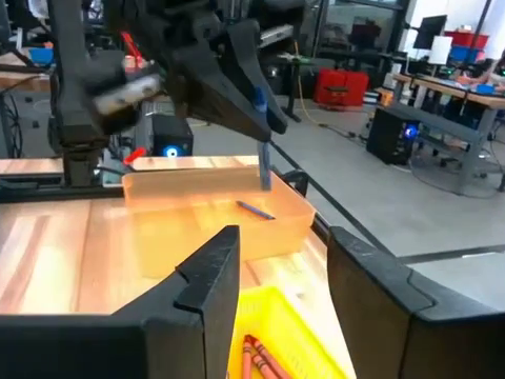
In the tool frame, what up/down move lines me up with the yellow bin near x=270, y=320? 0.20 m down
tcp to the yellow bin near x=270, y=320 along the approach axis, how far 0.19 m
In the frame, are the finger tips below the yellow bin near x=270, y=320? no
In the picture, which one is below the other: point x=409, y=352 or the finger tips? point x=409, y=352
